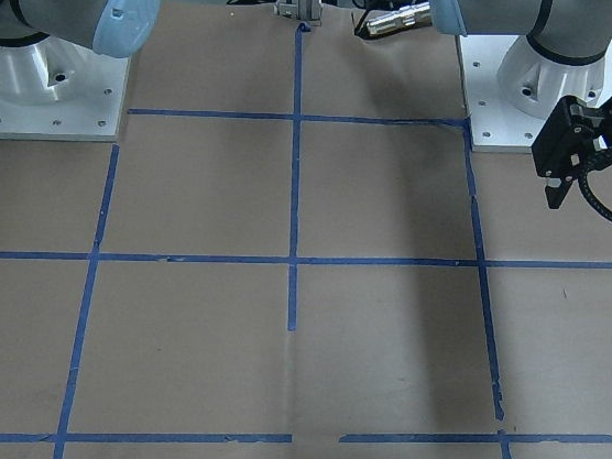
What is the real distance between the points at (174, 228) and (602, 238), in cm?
55.9
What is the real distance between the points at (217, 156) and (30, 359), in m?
0.36
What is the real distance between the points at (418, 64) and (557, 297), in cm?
43.4
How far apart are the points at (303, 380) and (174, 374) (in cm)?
14.9
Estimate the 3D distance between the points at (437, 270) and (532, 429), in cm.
23.8
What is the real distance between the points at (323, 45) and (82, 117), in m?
0.37
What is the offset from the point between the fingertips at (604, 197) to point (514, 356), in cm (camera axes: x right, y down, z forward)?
-1.2, 14.1, 29.2
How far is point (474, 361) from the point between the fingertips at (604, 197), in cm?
32.8
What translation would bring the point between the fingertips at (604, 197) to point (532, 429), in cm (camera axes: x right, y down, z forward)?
-0.2, 22.3, 24.4
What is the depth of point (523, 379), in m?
0.90
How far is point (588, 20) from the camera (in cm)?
96.5
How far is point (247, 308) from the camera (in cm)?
93.8
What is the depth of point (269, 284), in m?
0.95
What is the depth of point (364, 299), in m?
0.94
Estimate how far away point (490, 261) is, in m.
0.98
